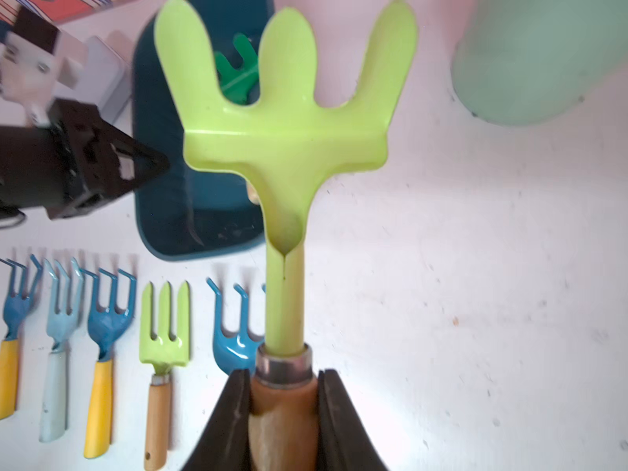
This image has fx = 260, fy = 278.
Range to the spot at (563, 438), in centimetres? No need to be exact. The distance between the lens and the spot at (563, 438) is 22 cm.
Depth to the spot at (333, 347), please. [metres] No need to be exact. The spot at (333, 347) is at a depth of 0.26 m.
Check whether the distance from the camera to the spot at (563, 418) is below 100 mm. no
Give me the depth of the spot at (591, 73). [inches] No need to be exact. From the lens, the spot at (591, 73) is about 7 in away.
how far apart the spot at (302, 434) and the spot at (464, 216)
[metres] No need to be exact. The distance from the spot at (302, 434) to the spot at (464, 216) is 0.24 m.
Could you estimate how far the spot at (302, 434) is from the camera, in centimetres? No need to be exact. The camera sees the spot at (302, 434) at a depth of 8 cm.
